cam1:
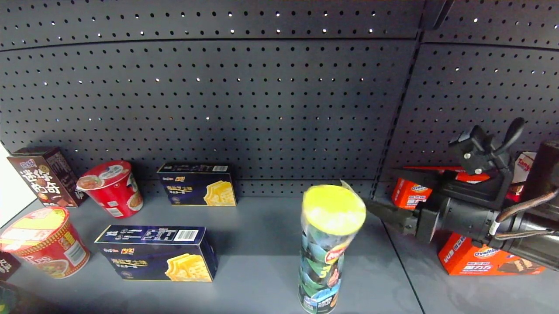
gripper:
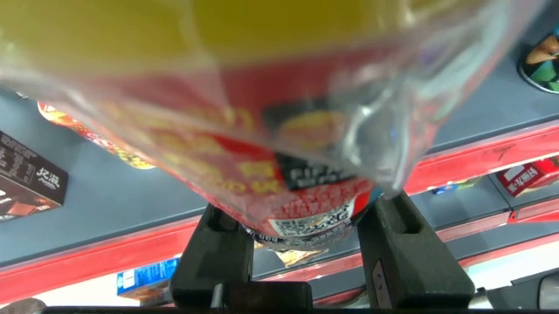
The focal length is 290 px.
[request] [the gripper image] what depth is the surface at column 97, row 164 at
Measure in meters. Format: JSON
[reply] {"result_m": 0.331}
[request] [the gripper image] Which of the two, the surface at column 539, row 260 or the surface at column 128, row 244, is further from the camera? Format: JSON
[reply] {"result": "surface at column 539, row 260"}
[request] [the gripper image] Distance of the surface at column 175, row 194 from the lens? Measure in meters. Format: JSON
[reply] {"result_m": 0.304}
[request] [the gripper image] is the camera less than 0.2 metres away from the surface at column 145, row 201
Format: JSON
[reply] {"result": false}
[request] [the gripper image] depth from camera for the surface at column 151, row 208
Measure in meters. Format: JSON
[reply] {"result_m": 0.298}
